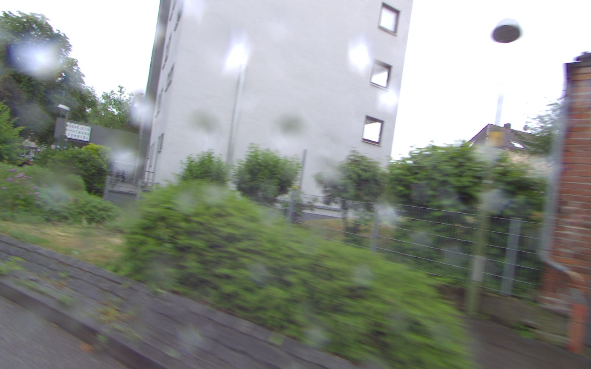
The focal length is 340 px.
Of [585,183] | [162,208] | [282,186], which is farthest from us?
[282,186]

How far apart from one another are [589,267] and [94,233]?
7347 mm

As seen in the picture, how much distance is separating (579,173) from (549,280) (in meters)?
1.37

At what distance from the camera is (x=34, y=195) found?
22.8 feet

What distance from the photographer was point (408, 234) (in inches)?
249

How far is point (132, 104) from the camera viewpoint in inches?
2050

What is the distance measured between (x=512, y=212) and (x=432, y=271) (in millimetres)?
1509

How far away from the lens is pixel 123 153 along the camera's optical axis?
95.9 feet

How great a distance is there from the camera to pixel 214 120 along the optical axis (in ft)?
45.0

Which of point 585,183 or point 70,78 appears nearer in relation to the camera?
point 585,183

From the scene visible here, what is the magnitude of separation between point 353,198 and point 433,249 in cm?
210

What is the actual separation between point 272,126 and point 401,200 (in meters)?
9.02

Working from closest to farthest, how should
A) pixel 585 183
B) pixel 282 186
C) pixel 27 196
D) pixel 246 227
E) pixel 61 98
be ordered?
pixel 246 227 → pixel 585 183 → pixel 27 196 → pixel 282 186 → pixel 61 98

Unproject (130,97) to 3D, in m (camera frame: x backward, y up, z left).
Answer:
(-55.65, 13.30, 26.15)

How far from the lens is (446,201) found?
5.62 m

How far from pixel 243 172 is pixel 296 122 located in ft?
20.7

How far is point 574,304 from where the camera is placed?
4.15 meters

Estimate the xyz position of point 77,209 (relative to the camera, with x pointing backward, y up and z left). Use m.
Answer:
(-7.25, -0.50, 4.54)

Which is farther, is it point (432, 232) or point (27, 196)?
point (27, 196)

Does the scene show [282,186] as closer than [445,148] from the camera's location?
No

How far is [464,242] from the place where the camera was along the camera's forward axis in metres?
6.09

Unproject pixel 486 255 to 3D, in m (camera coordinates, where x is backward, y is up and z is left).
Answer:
(-5.17, -1.05, -2.93)

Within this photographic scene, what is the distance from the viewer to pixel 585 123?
4.31 metres
